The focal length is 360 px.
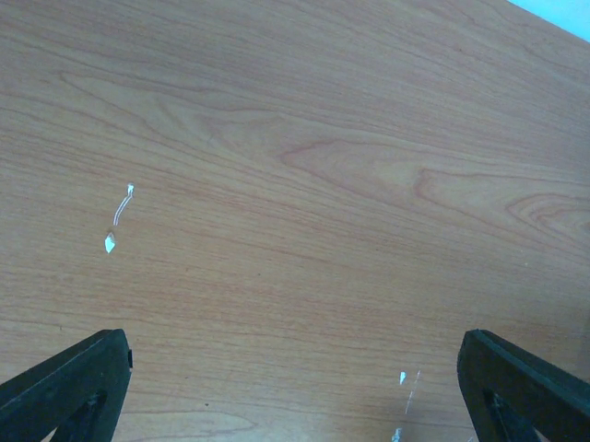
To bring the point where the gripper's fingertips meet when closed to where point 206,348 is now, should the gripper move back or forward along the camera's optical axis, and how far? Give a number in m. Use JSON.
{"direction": "forward", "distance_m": 0.112}

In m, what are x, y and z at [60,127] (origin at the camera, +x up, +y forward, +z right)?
(0.053, 0.197, -0.128)

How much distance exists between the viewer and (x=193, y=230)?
8.40 inches

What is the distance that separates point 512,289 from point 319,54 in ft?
0.780

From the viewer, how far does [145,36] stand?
21.8cm

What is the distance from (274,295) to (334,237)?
5.6 centimetres

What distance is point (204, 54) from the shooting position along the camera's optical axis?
0.229m

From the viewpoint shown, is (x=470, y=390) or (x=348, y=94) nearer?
(x=470, y=390)

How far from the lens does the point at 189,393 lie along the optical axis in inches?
7.92

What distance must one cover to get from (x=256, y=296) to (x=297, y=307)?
0.089 feet

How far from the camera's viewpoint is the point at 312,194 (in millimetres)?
242

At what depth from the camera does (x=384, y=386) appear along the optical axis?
0.791ft

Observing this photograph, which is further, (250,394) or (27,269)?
(250,394)

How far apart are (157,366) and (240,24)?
220 millimetres

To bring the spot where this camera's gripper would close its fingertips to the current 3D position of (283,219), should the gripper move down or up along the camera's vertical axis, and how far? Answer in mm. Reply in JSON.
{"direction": "up", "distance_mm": 37}

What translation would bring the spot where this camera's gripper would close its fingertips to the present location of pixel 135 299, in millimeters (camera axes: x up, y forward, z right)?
(-8, 103, -87)

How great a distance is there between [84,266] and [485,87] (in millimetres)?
333

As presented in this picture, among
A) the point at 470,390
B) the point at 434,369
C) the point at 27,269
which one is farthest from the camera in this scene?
the point at 434,369

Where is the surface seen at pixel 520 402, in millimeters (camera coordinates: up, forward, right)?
(-36, 71, 46)

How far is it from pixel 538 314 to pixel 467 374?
0.262m

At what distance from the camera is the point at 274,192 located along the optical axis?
233 mm

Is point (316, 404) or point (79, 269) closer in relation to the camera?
point (79, 269)

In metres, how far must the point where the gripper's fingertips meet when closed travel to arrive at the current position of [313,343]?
0.141

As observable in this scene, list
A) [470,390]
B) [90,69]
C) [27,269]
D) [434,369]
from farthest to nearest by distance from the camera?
[434,369] → [90,69] → [27,269] → [470,390]

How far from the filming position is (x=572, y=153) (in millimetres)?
335

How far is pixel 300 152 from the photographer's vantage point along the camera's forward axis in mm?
243

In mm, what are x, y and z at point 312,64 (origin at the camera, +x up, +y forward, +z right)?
(112, 255, 15)
